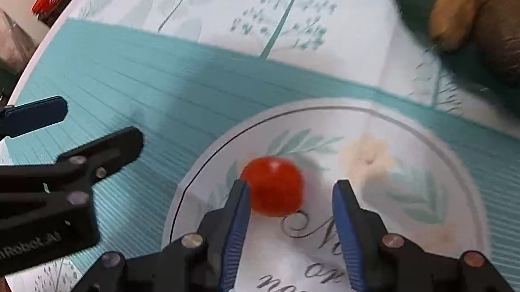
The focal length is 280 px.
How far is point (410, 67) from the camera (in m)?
0.182
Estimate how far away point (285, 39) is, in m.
0.214
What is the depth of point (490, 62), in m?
0.141
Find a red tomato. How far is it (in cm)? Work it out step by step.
Position in the image: (273, 178)
Edges: (271, 156), (271, 216)
Apparent span = 216 - 156 = 60 px
Physical span ≈ 3.2 cm
Depth = focal length × physical span / apparent span = 280 × 3.2 / 60 = 14.9 cm
